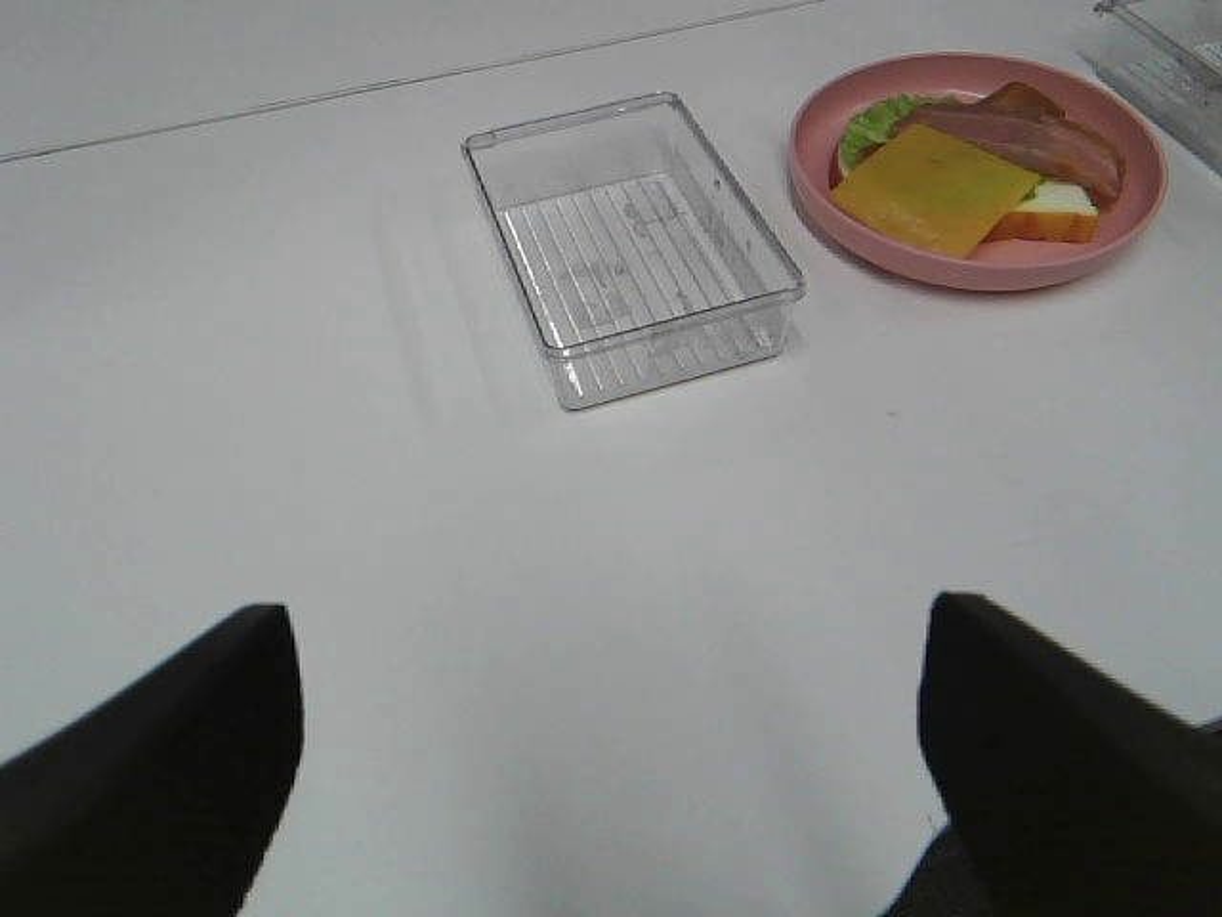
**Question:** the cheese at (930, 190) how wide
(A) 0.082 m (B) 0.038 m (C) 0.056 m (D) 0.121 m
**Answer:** A

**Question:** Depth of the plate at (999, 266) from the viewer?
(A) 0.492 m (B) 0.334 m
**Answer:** A

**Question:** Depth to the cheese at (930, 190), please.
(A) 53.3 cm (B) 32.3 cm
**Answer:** A

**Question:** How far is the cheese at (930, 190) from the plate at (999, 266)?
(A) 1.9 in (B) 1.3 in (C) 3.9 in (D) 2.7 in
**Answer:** D

